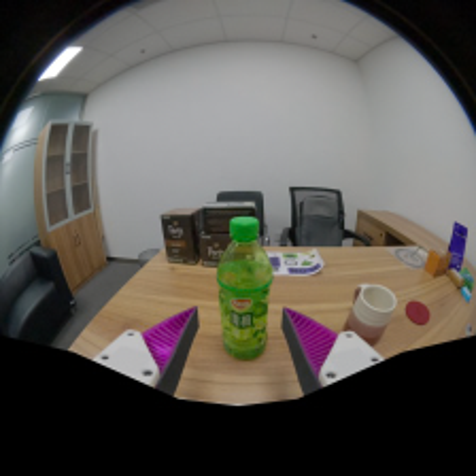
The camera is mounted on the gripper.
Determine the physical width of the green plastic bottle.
5.3 centimeters, roughly.
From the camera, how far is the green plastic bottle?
Somewhere near 18.6 centimeters.
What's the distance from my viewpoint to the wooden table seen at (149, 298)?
Roughly 40.0 centimeters.
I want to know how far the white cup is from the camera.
That's 18.8 centimeters.
